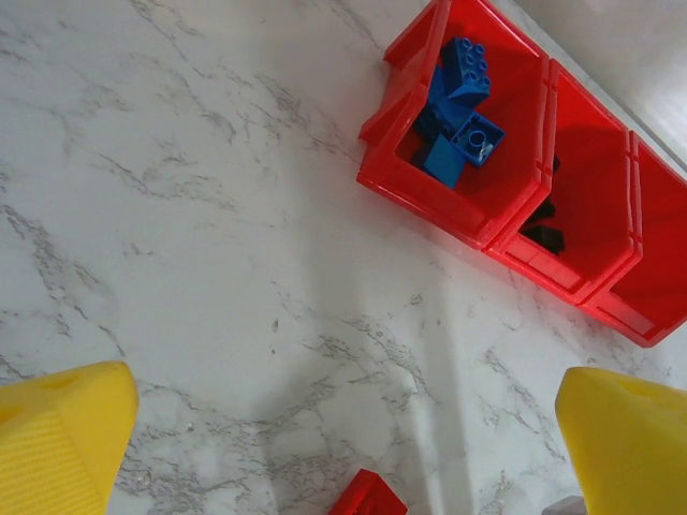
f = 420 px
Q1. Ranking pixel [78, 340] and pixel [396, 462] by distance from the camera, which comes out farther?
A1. Pixel [396, 462]

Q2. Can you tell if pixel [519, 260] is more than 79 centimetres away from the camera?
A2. No

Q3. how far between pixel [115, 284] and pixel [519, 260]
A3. About 29.3 centimetres

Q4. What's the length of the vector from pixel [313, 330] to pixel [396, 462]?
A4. About 10.7 centimetres

